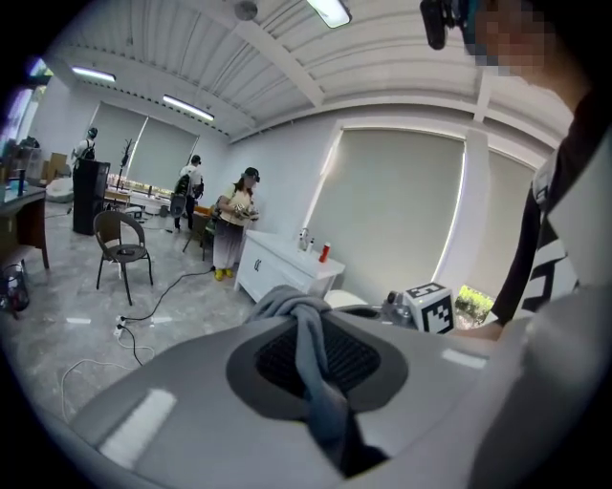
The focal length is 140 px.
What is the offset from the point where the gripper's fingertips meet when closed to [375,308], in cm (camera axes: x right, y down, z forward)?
(10.2, 5.2, 9.7)

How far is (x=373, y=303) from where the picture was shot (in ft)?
4.231

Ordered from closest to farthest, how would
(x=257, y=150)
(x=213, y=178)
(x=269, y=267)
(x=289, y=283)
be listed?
(x=289, y=283)
(x=269, y=267)
(x=257, y=150)
(x=213, y=178)

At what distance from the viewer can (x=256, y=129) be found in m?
2.637

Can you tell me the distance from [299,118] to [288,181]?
1.281 m

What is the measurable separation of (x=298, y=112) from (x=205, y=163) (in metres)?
3.473

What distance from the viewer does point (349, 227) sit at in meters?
1.535

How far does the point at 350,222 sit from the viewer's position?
60.57 inches

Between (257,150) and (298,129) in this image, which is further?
(257,150)

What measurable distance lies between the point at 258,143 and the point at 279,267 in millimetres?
2994

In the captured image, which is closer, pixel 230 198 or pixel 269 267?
pixel 269 267

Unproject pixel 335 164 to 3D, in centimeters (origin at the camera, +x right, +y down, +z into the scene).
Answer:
(36.5, -101.8, 172.5)

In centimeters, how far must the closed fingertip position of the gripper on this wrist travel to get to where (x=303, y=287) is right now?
96.0

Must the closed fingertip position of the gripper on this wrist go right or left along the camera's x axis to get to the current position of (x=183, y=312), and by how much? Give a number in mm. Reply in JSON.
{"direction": "left", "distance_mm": 1084}

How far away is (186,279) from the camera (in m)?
1.363

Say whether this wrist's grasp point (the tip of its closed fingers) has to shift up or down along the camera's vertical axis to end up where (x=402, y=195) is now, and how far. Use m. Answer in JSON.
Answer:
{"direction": "up", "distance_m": 0.523}

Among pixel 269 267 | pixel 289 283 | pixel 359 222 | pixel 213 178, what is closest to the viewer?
pixel 289 283

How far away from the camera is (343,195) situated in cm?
161.5

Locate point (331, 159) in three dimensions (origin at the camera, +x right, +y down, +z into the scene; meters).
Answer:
(0.325, -1.114, 1.764)

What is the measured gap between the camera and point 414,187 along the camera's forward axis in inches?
45.92

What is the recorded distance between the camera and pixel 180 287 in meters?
1.197

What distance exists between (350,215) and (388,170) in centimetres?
65.2

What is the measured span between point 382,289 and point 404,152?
147.2 cm

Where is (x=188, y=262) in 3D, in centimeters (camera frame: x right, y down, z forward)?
(-168.1, 28.1, 169.8)

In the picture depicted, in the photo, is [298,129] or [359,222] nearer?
[359,222]

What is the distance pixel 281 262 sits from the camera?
3.869 ft

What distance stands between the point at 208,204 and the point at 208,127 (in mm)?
2434
